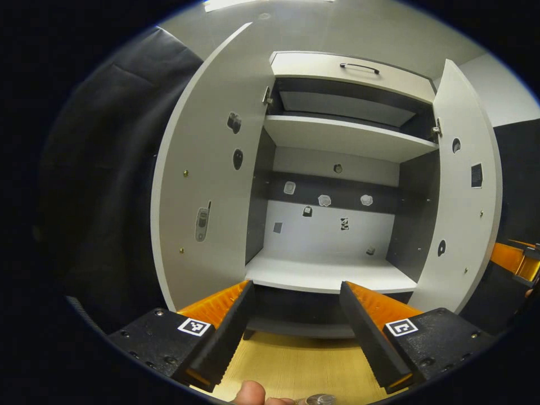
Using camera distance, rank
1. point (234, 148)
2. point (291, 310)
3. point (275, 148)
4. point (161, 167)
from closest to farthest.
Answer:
1. point (161, 167)
2. point (234, 148)
3. point (291, 310)
4. point (275, 148)

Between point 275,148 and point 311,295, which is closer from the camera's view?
point 311,295

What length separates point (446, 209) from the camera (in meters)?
0.251

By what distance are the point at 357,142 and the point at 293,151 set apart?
0.257 meters

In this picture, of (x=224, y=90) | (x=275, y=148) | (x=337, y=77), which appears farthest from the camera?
(x=275, y=148)

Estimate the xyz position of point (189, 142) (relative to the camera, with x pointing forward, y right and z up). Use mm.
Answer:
(175, -91, 74)

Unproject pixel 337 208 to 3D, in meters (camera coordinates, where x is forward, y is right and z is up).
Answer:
(0.598, 0.235, -0.026)

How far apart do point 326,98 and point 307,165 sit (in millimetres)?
282

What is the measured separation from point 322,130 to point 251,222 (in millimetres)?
337

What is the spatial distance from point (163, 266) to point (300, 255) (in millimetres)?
509

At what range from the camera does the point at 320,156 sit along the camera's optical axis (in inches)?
24.37

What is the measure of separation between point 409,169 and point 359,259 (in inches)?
16.10

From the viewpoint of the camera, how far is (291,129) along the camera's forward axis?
1.477ft

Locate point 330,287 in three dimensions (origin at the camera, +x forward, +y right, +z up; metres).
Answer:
(0.352, 0.131, -0.221)

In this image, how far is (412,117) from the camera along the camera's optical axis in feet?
1.343

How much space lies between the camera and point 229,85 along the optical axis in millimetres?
207

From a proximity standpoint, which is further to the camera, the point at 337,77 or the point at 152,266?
the point at 152,266

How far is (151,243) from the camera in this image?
0.575 metres

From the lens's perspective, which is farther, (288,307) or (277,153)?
(277,153)

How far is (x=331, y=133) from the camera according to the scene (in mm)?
421

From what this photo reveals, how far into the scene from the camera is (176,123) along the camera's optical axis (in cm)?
14.6

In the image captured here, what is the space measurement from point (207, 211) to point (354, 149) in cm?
50.7

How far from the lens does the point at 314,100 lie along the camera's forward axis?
0.501 metres
